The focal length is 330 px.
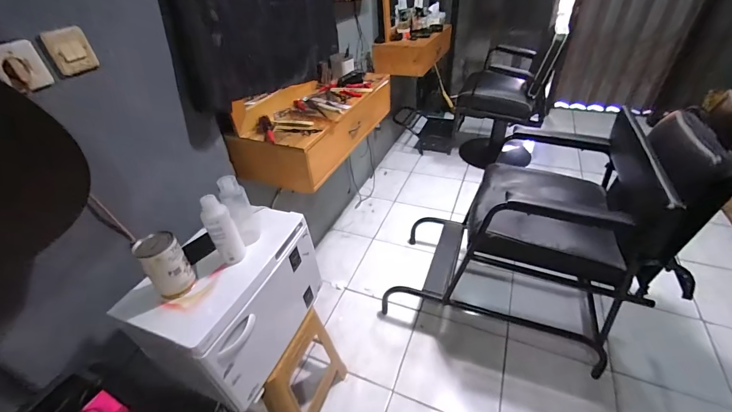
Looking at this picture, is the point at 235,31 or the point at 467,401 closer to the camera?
the point at 235,31

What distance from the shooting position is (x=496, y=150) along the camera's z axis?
254.6 cm

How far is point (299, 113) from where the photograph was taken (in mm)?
1250

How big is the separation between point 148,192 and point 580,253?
4.368 ft

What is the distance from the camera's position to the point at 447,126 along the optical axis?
2639 millimetres

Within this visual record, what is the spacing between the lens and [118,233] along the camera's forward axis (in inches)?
33.03

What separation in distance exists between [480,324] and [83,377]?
1.420 m

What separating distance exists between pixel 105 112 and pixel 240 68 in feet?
1.483

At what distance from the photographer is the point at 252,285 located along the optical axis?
810 mm

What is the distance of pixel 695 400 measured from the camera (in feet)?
3.977

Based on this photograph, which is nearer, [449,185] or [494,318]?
[494,318]

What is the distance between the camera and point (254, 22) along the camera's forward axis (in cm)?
113.0

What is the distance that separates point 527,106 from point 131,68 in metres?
2.072

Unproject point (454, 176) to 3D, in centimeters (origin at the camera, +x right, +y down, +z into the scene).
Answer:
(64.4, -21.7, 239.1)

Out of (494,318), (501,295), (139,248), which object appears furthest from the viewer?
(501,295)

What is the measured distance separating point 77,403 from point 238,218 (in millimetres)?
544

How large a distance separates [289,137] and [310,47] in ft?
1.769

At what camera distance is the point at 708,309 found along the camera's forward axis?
4.889 ft

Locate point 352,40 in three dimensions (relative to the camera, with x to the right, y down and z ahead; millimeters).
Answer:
(-77, -980, 1952)

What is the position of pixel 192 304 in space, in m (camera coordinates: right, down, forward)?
(-0.401, 0.228, 0.762)

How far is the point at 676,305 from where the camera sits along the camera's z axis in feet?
5.022

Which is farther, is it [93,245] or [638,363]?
[638,363]

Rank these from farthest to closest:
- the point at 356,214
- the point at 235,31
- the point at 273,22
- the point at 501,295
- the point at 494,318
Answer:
1. the point at 356,214
2. the point at 501,295
3. the point at 494,318
4. the point at 273,22
5. the point at 235,31
